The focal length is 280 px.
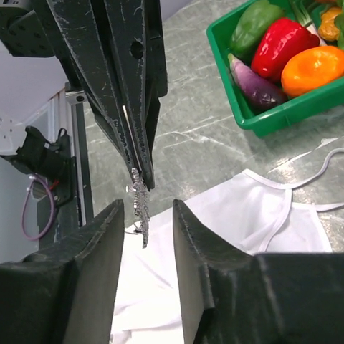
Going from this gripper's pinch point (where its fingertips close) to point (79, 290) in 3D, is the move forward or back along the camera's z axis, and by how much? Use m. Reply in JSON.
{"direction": "back", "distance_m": 0.082}

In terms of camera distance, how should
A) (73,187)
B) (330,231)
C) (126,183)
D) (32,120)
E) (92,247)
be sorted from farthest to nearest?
1. (32,120)
2. (73,187)
3. (126,183)
4. (330,231)
5. (92,247)

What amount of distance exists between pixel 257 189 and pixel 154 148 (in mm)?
225

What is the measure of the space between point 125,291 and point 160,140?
0.905ft

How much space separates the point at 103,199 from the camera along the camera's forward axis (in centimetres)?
56.5

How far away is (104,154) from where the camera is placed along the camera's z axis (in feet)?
2.030

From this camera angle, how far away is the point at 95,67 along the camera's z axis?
0.154m

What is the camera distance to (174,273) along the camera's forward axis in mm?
419

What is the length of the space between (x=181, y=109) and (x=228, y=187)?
20.5 cm

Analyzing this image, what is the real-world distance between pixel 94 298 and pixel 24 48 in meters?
0.266

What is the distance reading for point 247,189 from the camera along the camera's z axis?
16.22 inches

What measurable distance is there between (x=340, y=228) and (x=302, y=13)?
348 millimetres

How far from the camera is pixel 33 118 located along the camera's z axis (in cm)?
85.7

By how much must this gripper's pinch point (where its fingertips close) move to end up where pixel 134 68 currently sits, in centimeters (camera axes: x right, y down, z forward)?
(-0.8, -7.6, 0.8)

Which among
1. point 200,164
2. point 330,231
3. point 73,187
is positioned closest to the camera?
point 330,231

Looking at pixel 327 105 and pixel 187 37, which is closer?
pixel 327 105

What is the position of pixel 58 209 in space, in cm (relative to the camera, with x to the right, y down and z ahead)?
(-25.4, 8.2, 61.7)

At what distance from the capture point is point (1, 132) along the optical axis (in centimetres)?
50.0

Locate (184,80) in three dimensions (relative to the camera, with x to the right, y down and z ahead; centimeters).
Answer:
(2.4, -18.9, 58.3)

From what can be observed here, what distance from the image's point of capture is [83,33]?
147 millimetres

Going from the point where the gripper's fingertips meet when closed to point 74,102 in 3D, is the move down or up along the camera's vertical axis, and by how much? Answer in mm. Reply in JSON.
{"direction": "up", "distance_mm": 69}

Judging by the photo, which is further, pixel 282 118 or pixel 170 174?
pixel 170 174

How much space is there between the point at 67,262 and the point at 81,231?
32mm

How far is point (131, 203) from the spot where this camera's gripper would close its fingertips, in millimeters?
383

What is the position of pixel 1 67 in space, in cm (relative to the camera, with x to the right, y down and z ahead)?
(-46.0, -28.3, 72.8)

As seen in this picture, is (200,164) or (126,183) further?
(126,183)

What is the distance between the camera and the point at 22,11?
22.9 cm
